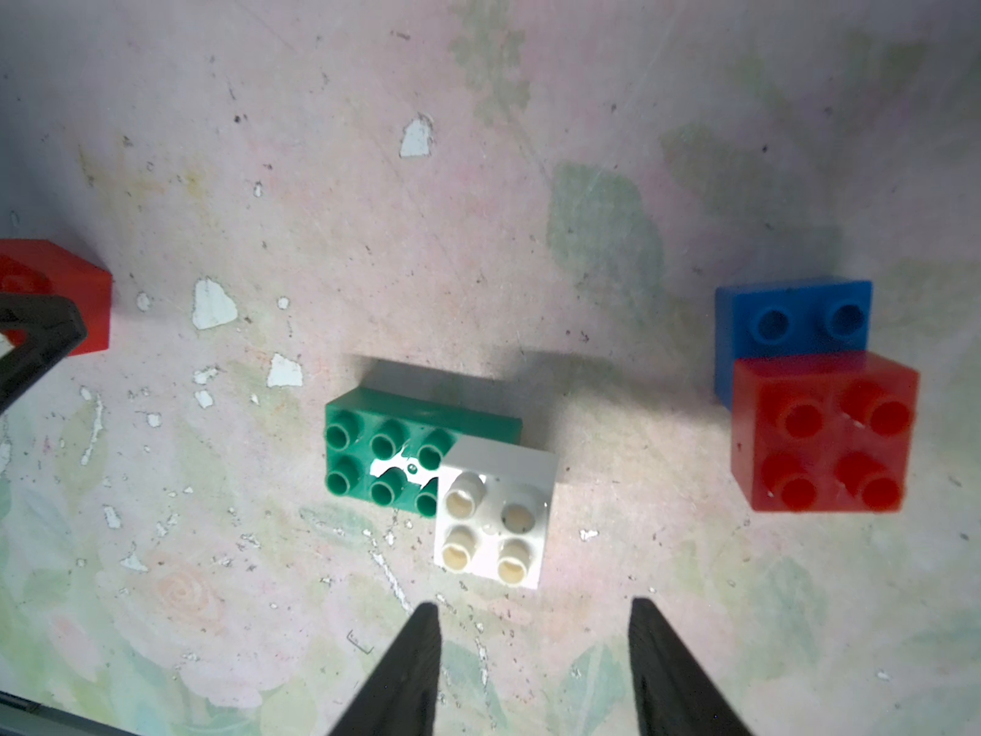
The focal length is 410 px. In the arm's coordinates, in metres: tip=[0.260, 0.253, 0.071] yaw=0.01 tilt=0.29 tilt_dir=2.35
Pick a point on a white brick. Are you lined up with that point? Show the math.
White brick: at (495, 511)
Spot straight below the gripper: (536, 564)
Gap right in the image: about -0.011 m
Gap up in the image: about 0.013 m
Image right, in the arm's axes = (cos(yaw), sin(yaw)) = (cos(0.01), sin(0.01)) = (1.000, 0.010)
Image up, in the arm's axes = (-sin(yaw), cos(yaw)) = (-0.010, 1.000)
Move = gap right * image right + gap up * image up = -0.011 * (1.000, 0.010) + 0.013 * (-0.010, 1.000) = (-0.011, 0.013) m
New position = tip + move = (0.260, 0.253) + (-0.011, 0.013) = (0.249, 0.266) m
Distance to move = sqrt((-0.011)^2 + 0.013^2) = 0.017 m
Lined up (within 0.02 m)? 0.017 < 0.02, so yes
